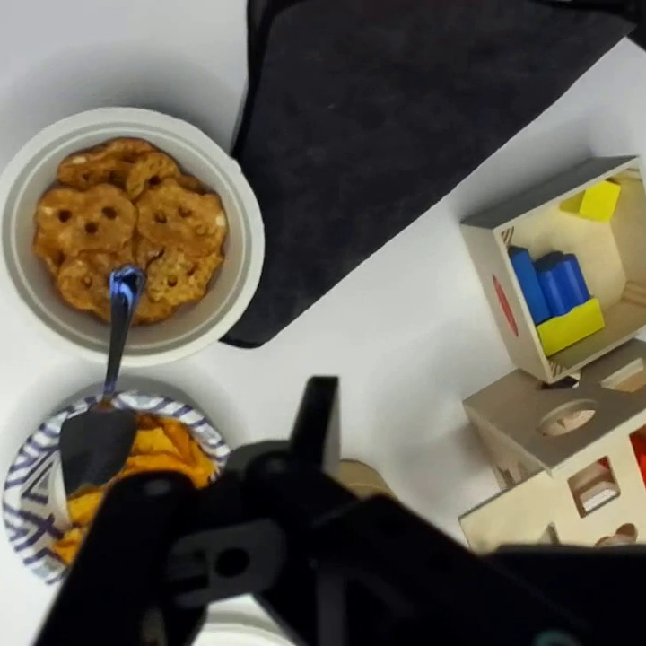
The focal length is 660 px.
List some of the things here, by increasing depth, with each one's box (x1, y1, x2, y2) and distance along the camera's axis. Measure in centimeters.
blue patterned bowl: [2, 391, 230, 584]; 43.9 cm
black spatula: [59, 266, 145, 496]; 44.2 cm
orange chip: [130, 427, 184, 459]; 45.7 cm
orange chip: [161, 417, 195, 461]; 45.9 cm
black cloth: [225, 0, 633, 347]; 47.1 cm
blue block: [508, 247, 552, 325]; 51.0 cm
yellow block: [559, 180, 621, 222]; 51.9 cm
blue block: [535, 251, 590, 317]; 52.1 cm
yellow block: [537, 298, 605, 356]; 53.4 cm

